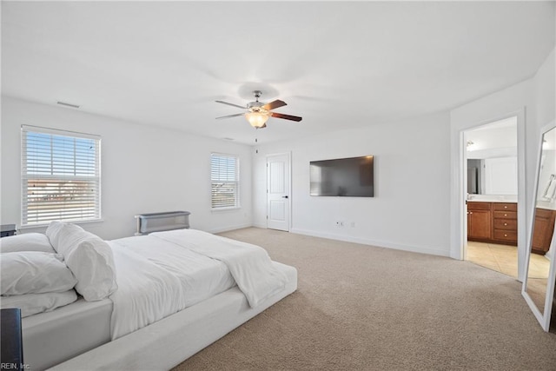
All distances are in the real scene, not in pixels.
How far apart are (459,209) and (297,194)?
11.0 ft

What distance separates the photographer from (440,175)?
4.04 meters

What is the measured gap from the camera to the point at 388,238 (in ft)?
15.1

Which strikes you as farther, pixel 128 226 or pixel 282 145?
pixel 282 145

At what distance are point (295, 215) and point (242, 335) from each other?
427 centimetres

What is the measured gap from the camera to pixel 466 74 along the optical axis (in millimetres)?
2658

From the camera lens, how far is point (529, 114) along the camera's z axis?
2.83m

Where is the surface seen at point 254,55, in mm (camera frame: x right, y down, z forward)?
(-231, -1259, 2240)

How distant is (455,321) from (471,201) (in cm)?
394

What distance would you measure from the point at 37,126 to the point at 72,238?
2892 millimetres

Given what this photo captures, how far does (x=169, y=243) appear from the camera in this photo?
272cm

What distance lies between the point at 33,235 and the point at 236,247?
1910 millimetres

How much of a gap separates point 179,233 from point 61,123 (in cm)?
275

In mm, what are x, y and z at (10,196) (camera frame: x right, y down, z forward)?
(-3763, 159, 3266)

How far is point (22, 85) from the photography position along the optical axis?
288 centimetres

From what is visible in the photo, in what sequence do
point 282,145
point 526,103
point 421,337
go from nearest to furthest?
1. point 421,337
2. point 526,103
3. point 282,145

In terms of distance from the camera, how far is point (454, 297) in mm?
2547

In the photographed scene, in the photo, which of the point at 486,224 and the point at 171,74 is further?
the point at 486,224

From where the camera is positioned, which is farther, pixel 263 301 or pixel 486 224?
pixel 486 224

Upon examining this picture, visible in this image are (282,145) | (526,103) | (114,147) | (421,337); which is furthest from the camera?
(282,145)

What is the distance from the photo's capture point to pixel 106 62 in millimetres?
2357

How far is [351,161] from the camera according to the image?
5066 mm

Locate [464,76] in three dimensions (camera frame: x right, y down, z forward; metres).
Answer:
(2.17, -1.28, 2.70)
